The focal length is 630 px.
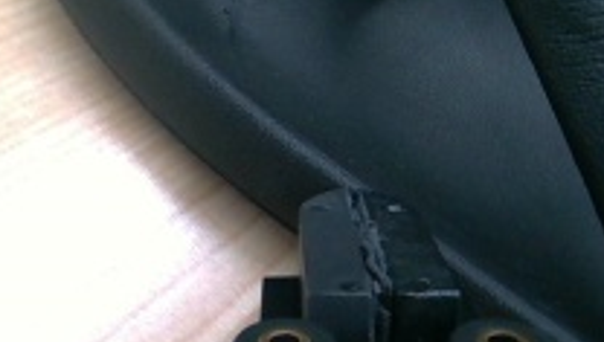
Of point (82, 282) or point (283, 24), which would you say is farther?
point (283, 24)

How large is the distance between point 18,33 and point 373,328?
9.3 centimetres

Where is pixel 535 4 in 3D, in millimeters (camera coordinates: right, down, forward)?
(35, -25, 98)

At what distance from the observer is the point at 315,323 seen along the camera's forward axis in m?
0.077

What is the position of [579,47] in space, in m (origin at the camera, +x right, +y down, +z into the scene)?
(0.041, -0.018, 0.096)

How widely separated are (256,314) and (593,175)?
0.205ft

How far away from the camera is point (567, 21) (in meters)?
0.097

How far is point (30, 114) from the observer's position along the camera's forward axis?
12.0cm

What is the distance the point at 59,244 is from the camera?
0.111 m

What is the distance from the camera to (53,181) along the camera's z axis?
0.380ft

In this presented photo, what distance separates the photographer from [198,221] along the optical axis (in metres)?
0.121

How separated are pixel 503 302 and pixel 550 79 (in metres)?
0.035

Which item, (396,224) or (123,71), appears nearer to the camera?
(396,224)

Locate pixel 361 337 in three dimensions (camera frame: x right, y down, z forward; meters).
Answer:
(0.007, 0.021, 0.077)

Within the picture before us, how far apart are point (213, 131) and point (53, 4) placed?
0.161 feet

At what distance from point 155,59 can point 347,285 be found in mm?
61

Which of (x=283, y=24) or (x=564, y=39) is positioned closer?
(x=564, y=39)

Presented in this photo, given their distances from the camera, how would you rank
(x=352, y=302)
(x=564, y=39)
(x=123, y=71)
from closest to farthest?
(x=352, y=302) < (x=564, y=39) < (x=123, y=71)

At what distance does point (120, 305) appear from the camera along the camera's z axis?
110mm

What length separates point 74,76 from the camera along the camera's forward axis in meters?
0.126

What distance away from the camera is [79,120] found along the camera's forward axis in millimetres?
122

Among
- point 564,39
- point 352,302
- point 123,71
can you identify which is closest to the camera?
point 352,302
